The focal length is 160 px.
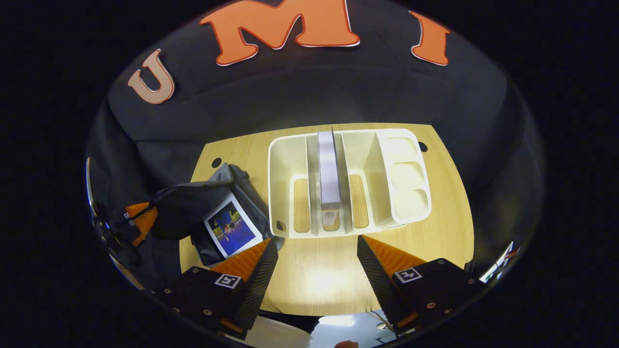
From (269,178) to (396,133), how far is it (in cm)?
31.4

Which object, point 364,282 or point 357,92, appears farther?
point 357,92

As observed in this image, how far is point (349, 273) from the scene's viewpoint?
0.33 metres

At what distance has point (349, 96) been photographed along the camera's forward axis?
43.5 cm

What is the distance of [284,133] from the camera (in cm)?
62.3

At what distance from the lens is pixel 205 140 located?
56.9 cm

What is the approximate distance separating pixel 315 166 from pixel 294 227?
20.5 cm

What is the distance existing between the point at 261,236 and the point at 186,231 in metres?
0.27

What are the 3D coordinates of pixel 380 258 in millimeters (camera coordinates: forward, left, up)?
(95, -53, -69)

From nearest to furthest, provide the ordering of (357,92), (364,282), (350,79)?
(364,282) < (350,79) < (357,92)

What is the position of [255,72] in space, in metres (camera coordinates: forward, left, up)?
(0.316, 0.153, 0.332)

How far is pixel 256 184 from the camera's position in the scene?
51.2cm

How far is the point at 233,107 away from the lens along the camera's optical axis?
0.45 m

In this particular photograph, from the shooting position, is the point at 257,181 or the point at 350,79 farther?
the point at 257,181

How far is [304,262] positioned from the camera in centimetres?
36.4

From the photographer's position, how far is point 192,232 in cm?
38.8

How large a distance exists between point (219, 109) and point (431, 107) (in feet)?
2.66

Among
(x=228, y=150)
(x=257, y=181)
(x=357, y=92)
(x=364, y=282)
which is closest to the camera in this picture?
(x=364, y=282)

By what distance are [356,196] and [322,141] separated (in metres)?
0.25

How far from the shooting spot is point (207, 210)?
0.39 m

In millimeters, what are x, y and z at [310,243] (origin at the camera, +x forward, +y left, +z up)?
(389, -1, -202)

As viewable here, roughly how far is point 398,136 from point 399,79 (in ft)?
0.80

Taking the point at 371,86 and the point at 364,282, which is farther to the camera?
the point at 371,86
